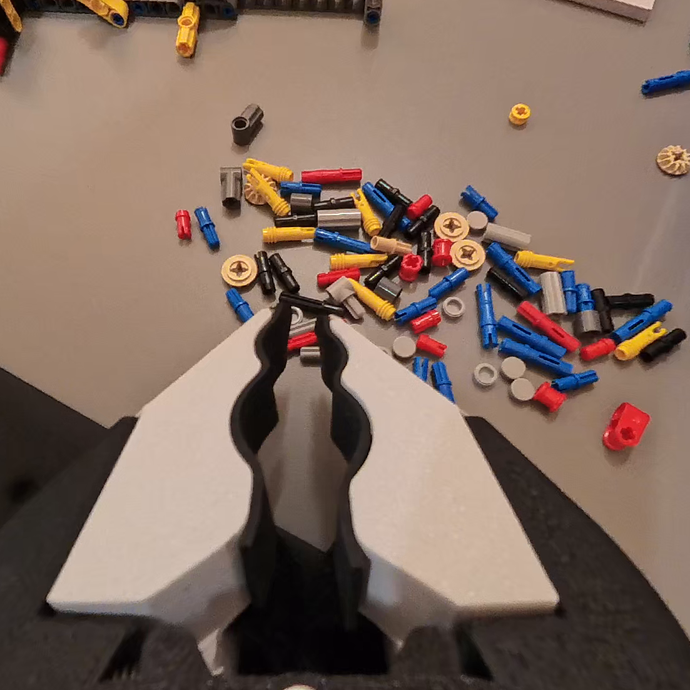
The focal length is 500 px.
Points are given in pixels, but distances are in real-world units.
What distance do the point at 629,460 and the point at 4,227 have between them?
9.33 inches

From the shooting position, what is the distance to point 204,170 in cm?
20.2

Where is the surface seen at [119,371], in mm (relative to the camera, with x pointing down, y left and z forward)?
(9, 79, 168)

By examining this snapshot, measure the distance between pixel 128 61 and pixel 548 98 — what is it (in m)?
0.181

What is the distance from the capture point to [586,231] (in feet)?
0.663

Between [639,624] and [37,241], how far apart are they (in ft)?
0.684

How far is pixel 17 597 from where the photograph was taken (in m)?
0.060

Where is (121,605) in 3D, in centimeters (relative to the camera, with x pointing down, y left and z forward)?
(3.3, 2.9, 6.0)

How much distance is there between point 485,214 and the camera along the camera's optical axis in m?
0.199

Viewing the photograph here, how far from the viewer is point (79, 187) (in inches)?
7.65

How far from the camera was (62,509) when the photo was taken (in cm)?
7.2

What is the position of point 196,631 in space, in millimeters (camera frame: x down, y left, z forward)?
(39, 21, 65)

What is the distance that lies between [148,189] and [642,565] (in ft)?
0.705

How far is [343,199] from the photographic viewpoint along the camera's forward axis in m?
0.196

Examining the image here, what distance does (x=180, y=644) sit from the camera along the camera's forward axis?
2.19 inches

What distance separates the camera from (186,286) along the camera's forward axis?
0.182 metres
